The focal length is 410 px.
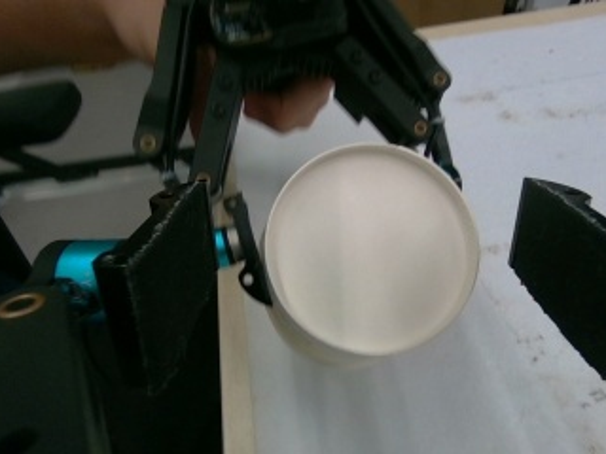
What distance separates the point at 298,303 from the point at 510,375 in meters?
0.139

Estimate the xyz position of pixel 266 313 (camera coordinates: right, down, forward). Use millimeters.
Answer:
(-21, 50, 243)

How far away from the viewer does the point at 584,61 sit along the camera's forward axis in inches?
16.10

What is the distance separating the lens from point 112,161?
4.539 feet

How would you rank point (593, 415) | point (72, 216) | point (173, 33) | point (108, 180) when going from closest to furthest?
1. point (173, 33)
2. point (593, 415)
3. point (72, 216)
4. point (108, 180)

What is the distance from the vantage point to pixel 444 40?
1.566 feet

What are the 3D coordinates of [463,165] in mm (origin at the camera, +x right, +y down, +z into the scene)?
(125, -48, 313)

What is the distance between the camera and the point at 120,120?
160.8 centimetres

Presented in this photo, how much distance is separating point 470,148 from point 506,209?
0.073 m

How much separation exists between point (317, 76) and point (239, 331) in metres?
0.146

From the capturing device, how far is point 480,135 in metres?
0.338

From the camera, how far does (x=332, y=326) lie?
0.393 ft

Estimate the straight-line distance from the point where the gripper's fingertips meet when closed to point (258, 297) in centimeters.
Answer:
4.7

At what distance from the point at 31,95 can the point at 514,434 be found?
0.437 m

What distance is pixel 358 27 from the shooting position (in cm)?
16.2

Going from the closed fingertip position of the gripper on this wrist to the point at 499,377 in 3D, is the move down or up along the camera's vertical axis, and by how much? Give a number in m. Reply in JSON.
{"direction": "down", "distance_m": 0.068}

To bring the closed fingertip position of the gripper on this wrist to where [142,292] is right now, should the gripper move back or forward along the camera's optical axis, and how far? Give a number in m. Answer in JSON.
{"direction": "back", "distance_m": 0.040}

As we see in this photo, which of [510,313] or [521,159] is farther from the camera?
[521,159]

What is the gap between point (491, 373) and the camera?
0.199m

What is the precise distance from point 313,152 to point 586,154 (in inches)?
8.53

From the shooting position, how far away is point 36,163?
129.1cm

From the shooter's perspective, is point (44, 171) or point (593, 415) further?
point (44, 171)

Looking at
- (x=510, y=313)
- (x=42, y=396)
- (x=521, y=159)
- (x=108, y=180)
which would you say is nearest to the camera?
(x=42, y=396)

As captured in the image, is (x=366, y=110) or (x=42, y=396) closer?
(x=42, y=396)

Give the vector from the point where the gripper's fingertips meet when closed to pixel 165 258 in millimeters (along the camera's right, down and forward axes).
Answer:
(-42, 0, -32)

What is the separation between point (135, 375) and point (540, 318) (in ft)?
0.703

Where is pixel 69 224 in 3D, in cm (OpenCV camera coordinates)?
(-66.4, -0.8, 121.8)
